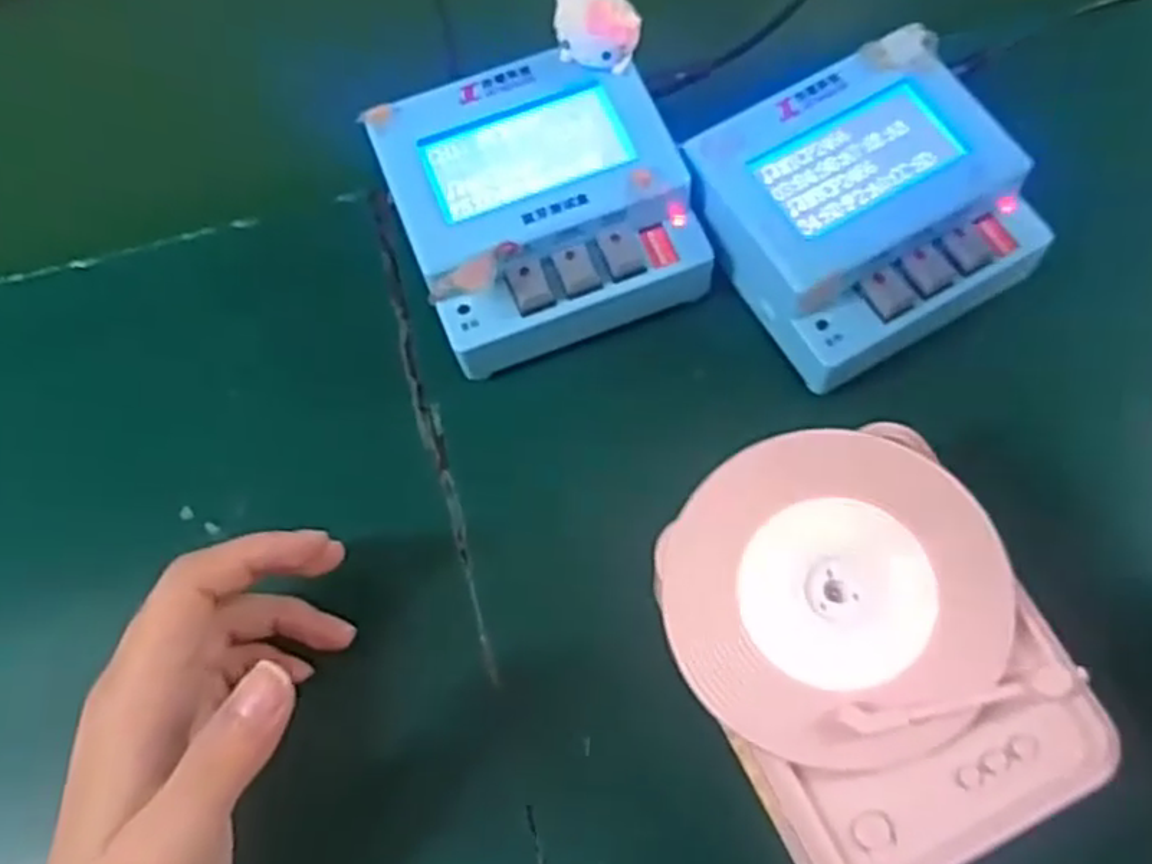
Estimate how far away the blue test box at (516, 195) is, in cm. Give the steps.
Edges: (495, 67), (595, 337)
Real span ≈ 10.8 cm
Span in pixels = sqrt((595 - 495)^2 + (337 - 67)^2) = 288 px
Focal length ≈ 900 px
Distance from the camera = focal length * real span / span in pixels = 900 * 10.8 / 288 = 33.8 cm
